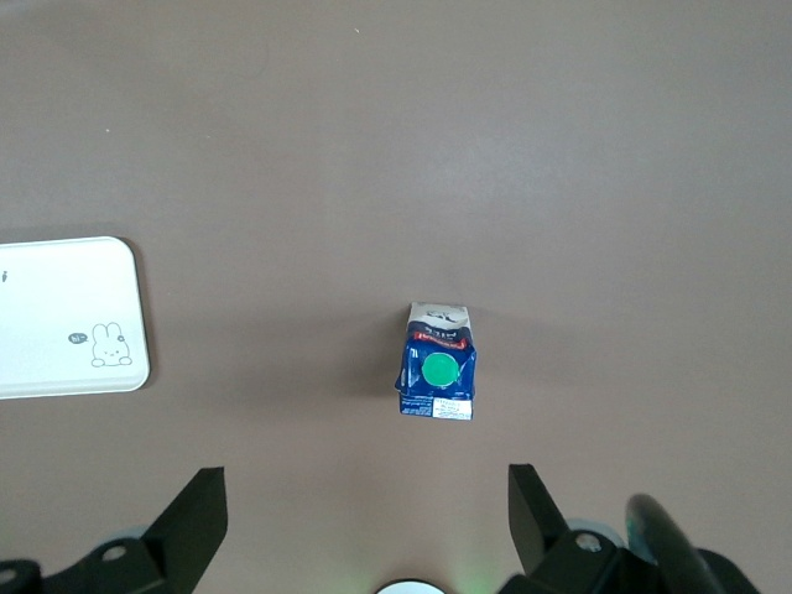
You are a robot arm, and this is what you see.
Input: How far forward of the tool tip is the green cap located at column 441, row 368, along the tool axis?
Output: Approx. 290 millimetres.
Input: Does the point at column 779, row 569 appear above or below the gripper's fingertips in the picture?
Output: Below.
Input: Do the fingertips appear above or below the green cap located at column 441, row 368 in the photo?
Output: Below.
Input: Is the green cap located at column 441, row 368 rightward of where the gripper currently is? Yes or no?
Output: Yes.
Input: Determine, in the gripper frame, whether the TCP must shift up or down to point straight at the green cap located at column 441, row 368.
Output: Down.
